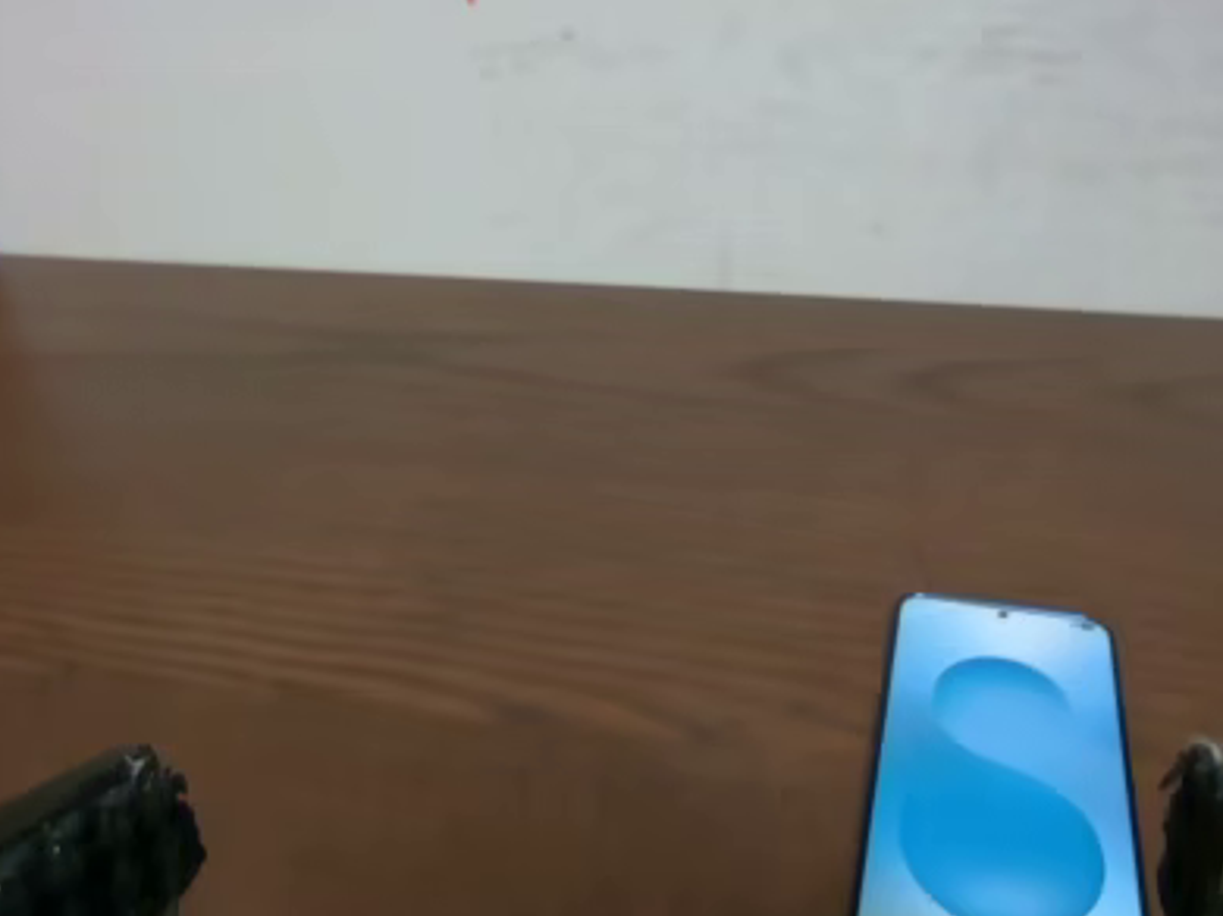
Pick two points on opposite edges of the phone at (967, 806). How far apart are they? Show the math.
Actual size ≈ 7.4 cm
Opposite edges: (870, 806), (1133, 806)
Size in pixels = 1133 − 870 = 263 px
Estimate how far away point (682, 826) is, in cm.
29.4
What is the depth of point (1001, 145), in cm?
54.8
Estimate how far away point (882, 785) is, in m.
0.297
